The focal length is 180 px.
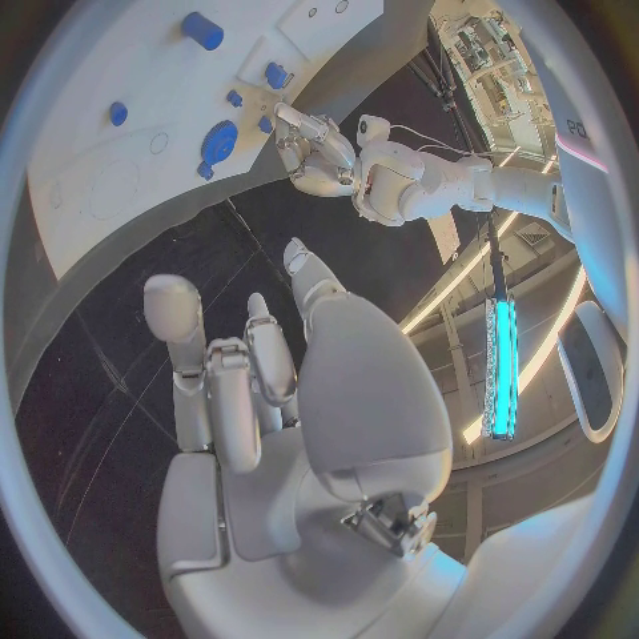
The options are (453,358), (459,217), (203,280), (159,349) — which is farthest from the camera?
(453,358)

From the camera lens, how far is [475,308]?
237.9 centimetres

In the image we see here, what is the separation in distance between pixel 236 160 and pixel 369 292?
1.005 metres

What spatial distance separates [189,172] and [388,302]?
120.3cm

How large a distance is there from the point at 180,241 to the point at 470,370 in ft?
11.488

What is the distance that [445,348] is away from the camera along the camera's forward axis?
8.265ft

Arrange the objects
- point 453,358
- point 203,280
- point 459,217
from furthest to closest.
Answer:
point 453,358 → point 459,217 → point 203,280

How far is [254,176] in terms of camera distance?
407 millimetres

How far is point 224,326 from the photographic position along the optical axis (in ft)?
2.438

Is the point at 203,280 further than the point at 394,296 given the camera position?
No

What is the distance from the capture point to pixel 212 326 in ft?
2.308

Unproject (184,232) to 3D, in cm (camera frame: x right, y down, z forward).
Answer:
(-53.0, -28.6, 59.2)

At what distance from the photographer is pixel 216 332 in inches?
28.01

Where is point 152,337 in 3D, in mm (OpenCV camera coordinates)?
(-605, 54, 512)

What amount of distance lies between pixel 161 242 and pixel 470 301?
12.952 ft

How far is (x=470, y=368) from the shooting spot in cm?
214.5

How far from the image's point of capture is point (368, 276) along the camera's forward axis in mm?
1095

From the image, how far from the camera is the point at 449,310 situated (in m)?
2.424

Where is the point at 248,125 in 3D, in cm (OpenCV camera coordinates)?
(-10.9, -25.8, 22.1)

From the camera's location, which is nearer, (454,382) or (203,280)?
(203,280)

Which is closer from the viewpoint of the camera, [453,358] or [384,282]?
[384,282]

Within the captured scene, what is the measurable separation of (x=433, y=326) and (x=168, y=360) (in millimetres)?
3511

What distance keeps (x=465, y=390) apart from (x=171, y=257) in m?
3.021
